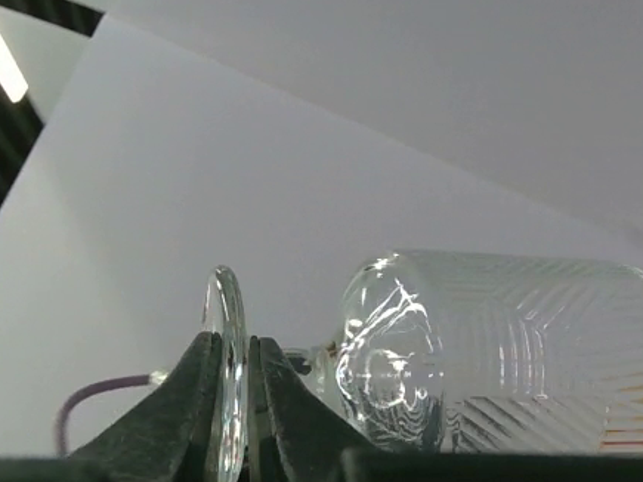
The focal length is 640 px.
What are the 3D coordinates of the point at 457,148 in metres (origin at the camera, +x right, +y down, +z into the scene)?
(0.173, -0.119, 0.861)

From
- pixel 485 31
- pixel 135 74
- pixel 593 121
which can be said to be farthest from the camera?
pixel 135 74

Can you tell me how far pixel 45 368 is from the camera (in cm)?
75.0

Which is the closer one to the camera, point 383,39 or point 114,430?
point 114,430

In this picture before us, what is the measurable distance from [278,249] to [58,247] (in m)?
0.28

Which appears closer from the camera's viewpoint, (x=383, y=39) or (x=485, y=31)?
(x=485, y=31)

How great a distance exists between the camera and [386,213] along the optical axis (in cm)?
86.7

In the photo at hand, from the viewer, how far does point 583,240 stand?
905 millimetres

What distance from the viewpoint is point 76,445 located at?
736mm

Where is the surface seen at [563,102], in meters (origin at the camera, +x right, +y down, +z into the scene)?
(0.247, -0.142, 0.698)

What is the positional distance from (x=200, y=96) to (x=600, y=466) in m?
0.88

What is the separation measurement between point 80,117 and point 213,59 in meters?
0.20

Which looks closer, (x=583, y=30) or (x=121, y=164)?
(x=583, y=30)

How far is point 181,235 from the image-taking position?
2.676 ft

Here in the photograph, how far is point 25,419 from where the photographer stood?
28.84 inches

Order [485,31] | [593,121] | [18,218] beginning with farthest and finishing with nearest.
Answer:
[18,218]
[593,121]
[485,31]

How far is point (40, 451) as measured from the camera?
0.73m

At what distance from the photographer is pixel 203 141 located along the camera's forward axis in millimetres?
850

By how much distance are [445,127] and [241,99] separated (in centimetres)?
27.1

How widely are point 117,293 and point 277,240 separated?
215 mm

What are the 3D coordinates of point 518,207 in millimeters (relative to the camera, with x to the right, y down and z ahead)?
(261, -44, 900)

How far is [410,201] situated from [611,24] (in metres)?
0.35

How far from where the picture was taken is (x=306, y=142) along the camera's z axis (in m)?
0.87
